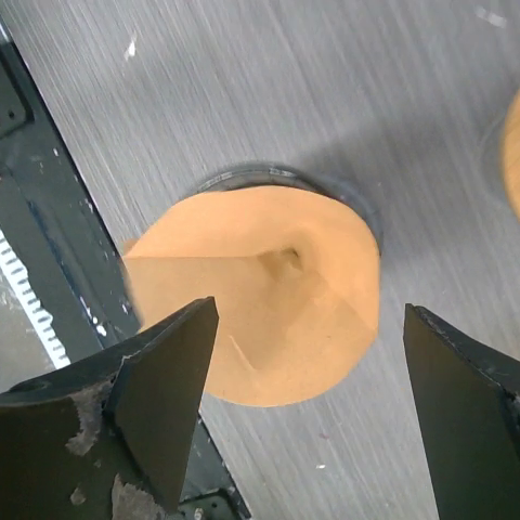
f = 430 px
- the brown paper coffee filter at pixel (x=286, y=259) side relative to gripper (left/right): Left.
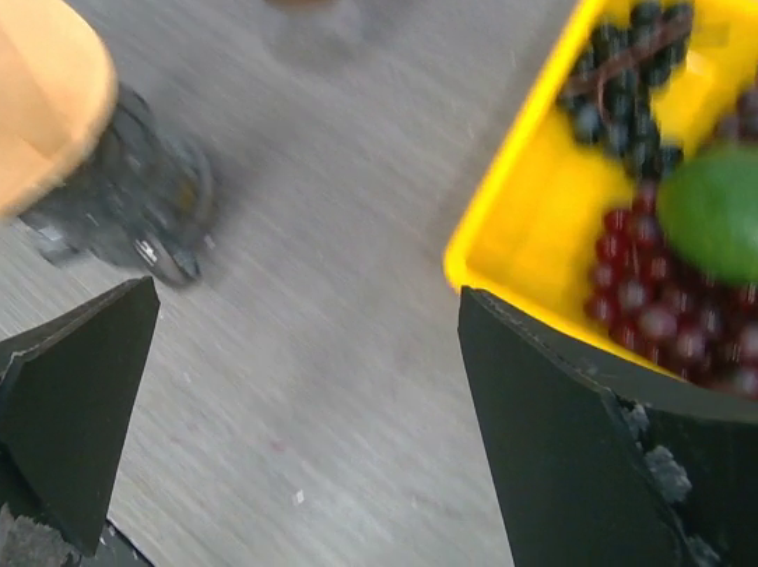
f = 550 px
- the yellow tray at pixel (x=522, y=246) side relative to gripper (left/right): Right.
